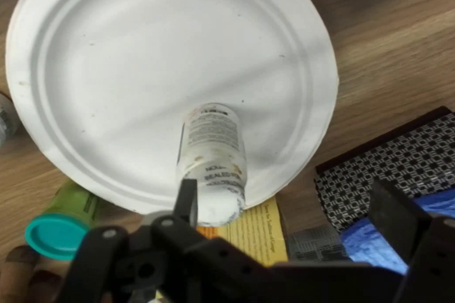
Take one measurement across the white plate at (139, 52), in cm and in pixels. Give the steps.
Real size: about 22.0 cm
Edge pixels: (15, 106), (334, 106)
Size in pixels = 334 - 15 = 319 px
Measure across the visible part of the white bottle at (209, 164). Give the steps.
Real size: about 4.3 cm
Edge pixels: (176, 166), (246, 163)
Size in pixels = sqrt((246 - 176)^2 + (166 - 163)^2) = 70 px
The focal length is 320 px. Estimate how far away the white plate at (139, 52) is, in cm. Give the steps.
Depth = focal length * real size / size in pixels = 320 * 22.0 / 319 = 22.1 cm
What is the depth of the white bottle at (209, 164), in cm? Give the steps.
Depth = focal length * real size / size in pixels = 320 * 4.3 / 70 = 19.7 cm
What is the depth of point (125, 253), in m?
0.10
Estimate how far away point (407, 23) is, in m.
0.21
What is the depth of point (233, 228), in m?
0.28
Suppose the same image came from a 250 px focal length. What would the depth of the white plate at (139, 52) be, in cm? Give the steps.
Depth = focal length * real size / size in pixels = 250 * 22.0 / 319 = 17.2 cm
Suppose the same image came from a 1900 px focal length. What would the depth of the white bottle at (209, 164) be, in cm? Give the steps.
Depth = focal length * real size / size in pixels = 1900 * 4.3 / 70 = 116.7 cm
